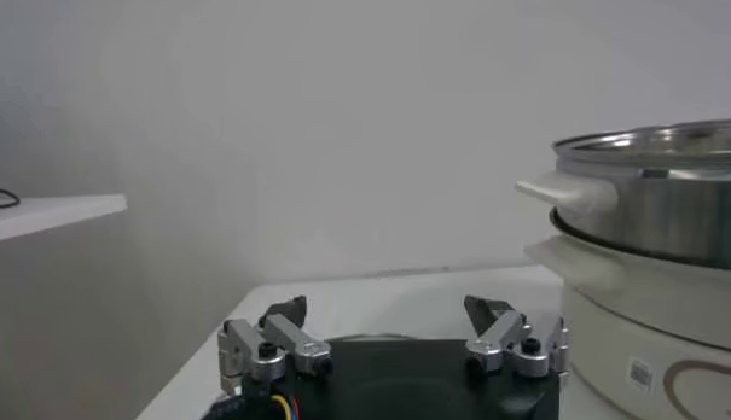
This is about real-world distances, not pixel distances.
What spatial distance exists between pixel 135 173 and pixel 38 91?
21.5 centimetres

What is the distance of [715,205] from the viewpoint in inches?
9.39

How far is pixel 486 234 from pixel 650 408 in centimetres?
39.5

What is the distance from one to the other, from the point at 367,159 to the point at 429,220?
147 mm

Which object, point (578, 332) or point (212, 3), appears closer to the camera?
point (578, 332)

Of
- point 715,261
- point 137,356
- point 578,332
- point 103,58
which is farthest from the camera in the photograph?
point 137,356

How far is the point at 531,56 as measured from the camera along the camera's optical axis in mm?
611

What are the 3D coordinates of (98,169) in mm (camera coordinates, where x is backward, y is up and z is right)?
(-708, 73, -480)

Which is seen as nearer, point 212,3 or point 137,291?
point 212,3

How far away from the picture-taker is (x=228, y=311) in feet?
2.46

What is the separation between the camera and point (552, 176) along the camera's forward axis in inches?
13.54

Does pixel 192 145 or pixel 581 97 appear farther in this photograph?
pixel 192 145

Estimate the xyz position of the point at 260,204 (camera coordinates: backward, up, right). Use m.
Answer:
(-0.698, 0.009, -0.185)

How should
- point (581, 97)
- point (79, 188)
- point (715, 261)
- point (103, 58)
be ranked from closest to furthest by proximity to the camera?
point (715, 261), point (581, 97), point (103, 58), point (79, 188)

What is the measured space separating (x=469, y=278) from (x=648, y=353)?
0.35m

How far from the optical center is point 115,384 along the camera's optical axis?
0.81 m

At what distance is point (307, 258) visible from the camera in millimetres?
712

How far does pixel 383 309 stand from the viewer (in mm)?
573

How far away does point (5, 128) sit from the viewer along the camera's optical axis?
2.310 feet

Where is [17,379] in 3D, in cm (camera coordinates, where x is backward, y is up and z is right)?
(-82.2, -35.4, -72.7)

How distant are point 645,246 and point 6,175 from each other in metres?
0.97

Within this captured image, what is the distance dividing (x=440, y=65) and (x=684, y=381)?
1.659ft

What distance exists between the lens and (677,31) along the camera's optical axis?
58.3 centimetres
